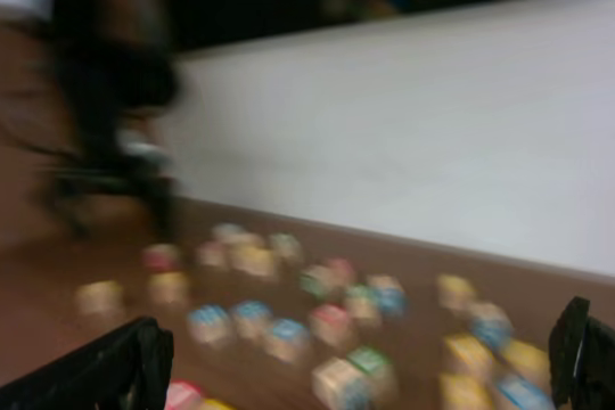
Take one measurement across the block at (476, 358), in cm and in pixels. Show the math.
True size ≈ 4.5 cm
Endpoints: (447, 349), (493, 364)
Size in pixels = √((493 - 447)² + (364 - 349)²) = 48 px
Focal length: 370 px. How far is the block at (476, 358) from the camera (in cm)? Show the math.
Distance from the camera = focal length × true size / size in pixels = 370 × 4.5 / 48 = 34.7 cm
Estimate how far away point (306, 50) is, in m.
0.712
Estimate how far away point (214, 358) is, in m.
0.421
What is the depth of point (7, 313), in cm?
53.6
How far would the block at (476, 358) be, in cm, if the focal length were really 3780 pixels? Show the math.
Distance from the camera = focal length × true size / size in pixels = 3780 × 4.5 / 48 = 354.4 cm
